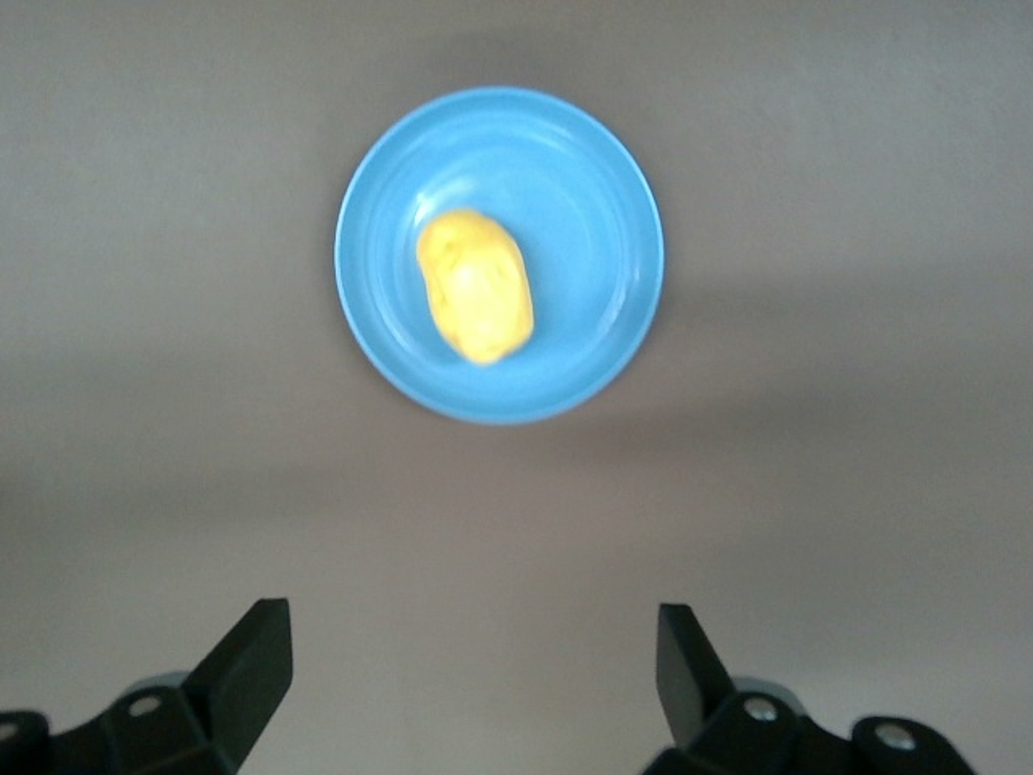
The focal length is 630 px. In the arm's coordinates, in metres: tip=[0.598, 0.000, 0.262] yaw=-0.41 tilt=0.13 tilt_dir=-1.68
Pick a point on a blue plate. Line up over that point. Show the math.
Blue plate: pixel (514, 154)
Going straight down, the gripper lands at: (484, 391)
Error right in the picture ≈ 0.022 m
Error up in the picture ≈ 0.146 m
Picture right, in the arm's axes = (cos(yaw), sin(yaw)) = (cos(-0.41), sin(-0.41)) = (0.917, -0.399)
Picture up, in the arm's axes = (-sin(yaw), cos(yaw)) = (0.399, 0.917)
Move = error right · picture right + error up · picture up = 0.022 · (0.917, -0.399) + 0.146 · (0.399, 0.917) = (0.078, 0.125) m
New position = tip + move = (0.598, 0.000) + (0.078, 0.125) = (0.676, 0.125) m
Distance to move = √(0.078² + 0.125²) = 0.147 m
Lined up already (within 0.02 m)? 0.147 ≥ 0.02, so no
